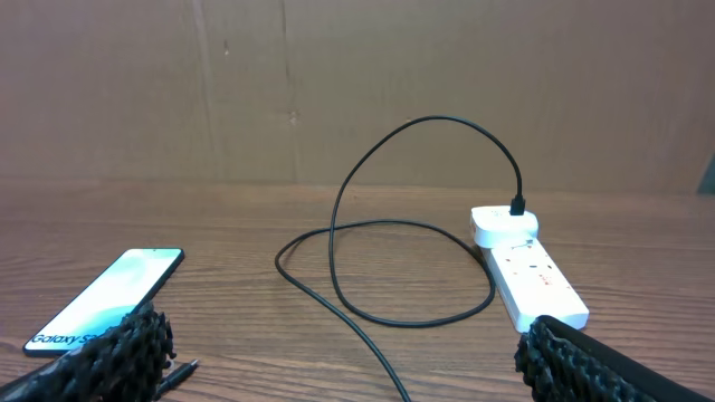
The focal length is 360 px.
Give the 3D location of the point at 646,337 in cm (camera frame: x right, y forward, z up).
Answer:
(25.7, 31.6, -12.2)

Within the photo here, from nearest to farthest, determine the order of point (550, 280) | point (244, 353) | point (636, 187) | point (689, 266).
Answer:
1. point (244, 353)
2. point (550, 280)
3. point (689, 266)
4. point (636, 187)

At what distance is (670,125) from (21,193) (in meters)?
1.076

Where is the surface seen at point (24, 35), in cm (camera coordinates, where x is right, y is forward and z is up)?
(-54.7, 59.8, 27.3)

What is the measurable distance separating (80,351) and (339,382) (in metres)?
0.249

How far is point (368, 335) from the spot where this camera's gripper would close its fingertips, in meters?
0.250

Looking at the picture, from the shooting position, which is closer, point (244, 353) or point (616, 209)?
point (244, 353)

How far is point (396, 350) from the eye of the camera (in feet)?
1.024

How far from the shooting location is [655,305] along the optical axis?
0.352 m

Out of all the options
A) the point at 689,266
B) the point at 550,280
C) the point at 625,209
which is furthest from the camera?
the point at 625,209

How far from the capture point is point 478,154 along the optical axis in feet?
1.947

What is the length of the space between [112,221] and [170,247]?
139mm

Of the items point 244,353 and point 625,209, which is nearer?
point 244,353

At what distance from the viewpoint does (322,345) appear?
1.047 ft

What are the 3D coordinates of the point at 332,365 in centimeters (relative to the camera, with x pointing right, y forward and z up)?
(-1.8, 30.0, -13.8)

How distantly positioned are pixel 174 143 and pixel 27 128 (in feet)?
0.949

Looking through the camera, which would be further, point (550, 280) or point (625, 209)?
point (625, 209)

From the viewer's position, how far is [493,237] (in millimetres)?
396

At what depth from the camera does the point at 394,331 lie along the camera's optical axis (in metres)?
0.332

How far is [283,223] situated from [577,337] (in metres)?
0.465

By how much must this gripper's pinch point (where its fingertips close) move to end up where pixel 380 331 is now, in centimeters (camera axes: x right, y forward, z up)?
(2.4, 23.7, -8.6)

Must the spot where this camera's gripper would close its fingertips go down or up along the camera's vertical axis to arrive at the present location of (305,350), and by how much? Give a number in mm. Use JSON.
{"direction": "down", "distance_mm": 96}

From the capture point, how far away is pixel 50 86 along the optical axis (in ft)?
2.062

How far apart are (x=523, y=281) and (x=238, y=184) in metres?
0.490

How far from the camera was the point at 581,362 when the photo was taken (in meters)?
0.075

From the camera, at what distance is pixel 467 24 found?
20.35 inches

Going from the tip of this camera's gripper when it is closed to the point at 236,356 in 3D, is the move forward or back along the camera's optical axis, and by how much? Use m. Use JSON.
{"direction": "forward", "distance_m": 0.216}
